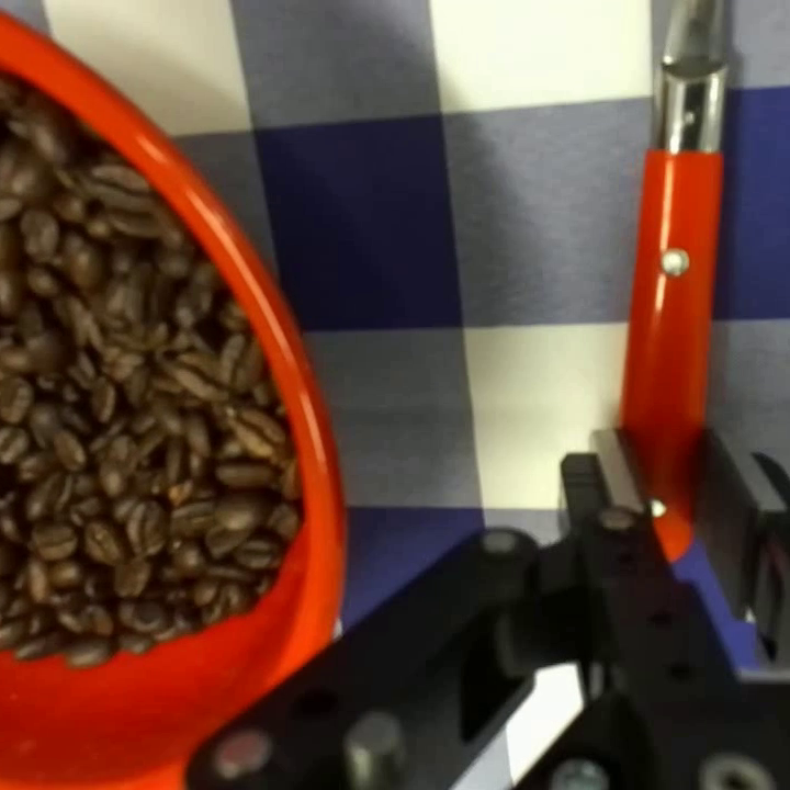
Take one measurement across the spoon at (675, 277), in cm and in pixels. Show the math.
Real size ≈ 1.5 cm
Opposite edges: (634, 274), (714, 281)
Size in pixels = √((714 − 634)² + (281 − 274)²) = 80 px
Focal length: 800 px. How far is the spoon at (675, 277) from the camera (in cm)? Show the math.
Depth = focal length × real size ÷ size in pixels = 800 × 1.5 ÷ 80 = 15.0 cm
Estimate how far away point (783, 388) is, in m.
0.167
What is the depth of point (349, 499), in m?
0.196
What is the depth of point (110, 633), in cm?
19.8
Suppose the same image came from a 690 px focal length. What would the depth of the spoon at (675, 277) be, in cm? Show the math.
Depth = focal length × real size ÷ size in pixels = 690 × 1.5 ÷ 80 = 12.9 cm
